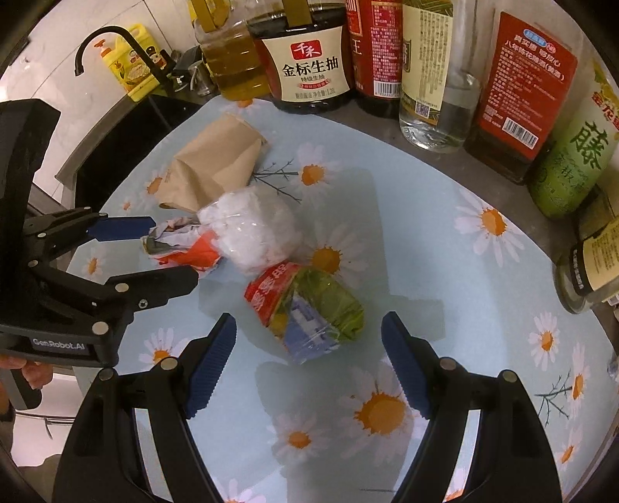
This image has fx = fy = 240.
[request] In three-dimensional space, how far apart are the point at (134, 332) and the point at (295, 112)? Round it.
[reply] ~27 cm
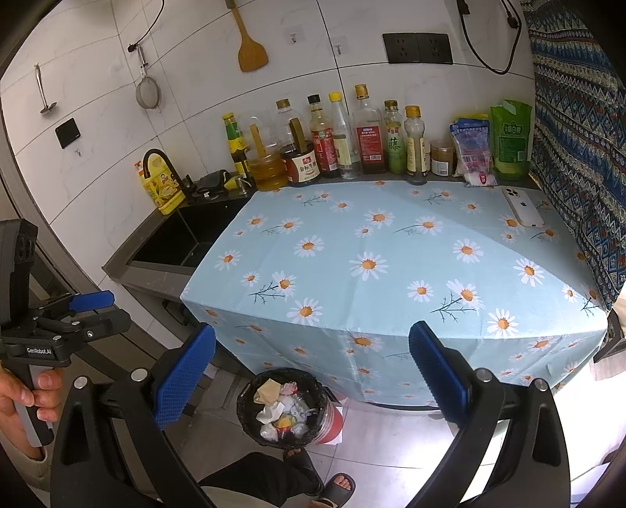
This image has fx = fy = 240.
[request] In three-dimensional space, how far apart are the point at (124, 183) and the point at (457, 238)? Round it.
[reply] ~108 cm
